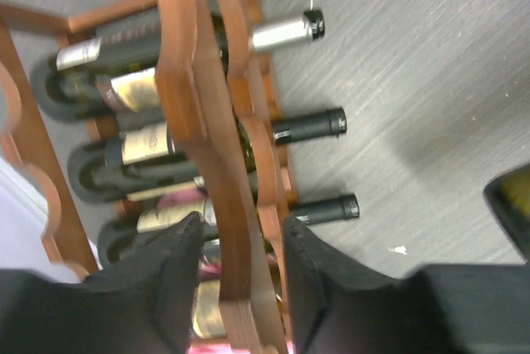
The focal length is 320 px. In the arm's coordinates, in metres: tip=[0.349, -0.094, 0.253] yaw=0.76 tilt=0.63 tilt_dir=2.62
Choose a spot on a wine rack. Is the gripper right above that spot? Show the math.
Wine rack: pixel (204, 95)
Going straight down, the gripper lands at: (241, 217)
Gap right in the image ≈ -0.011 m
Gap up in the image ≈ 0.055 m
Image right, in the arm's axes = (cos(yaw), sin(yaw)) = (cos(0.76), sin(0.76)) = (0.725, 0.689)
Image up, in the arm's axes = (-sin(yaw), cos(yaw)) = (-0.689, 0.725)
Move = gap right × image right + gap up × image up = -0.011 × (0.725, 0.689) + 0.055 × (-0.689, 0.725) = (-0.046, 0.032) m
Goal = tip + move = (0.349, -0.094) + (-0.046, 0.032) = (0.303, -0.062) m
Distance to move = √((-0.046)² + 0.032²) = 0.056 m
Lined up (within 0.02 m)? 0.056 ≥ 0.02, so no
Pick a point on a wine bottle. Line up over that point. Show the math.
Wine bottle: pixel (126, 236)
Going straight down, the gripper lands at: (241, 217)
Gap right in the image ≈ -0.169 m
Gap up in the image ≈ -0.100 m
Image right, in the arm's axes = (cos(yaw), sin(yaw)) = (cos(0.76), sin(0.76)) = (0.725, 0.689)
Image up, in the arm's axes = (-sin(yaw), cos(yaw)) = (-0.689, 0.725)
Move = gap right × image right + gap up × image up = -0.169 × (0.725, 0.689) + (-0.100) × (-0.689, 0.725) = (-0.054, -0.189) m
Goal = tip + move = (0.349, -0.094) + (-0.054, -0.189) = (0.295, -0.283) m
Distance to move = √((-0.054)² + (-0.189)²) = 0.197 m
Already lined up (within 0.02 m)? 0.197 ≥ 0.02, so no
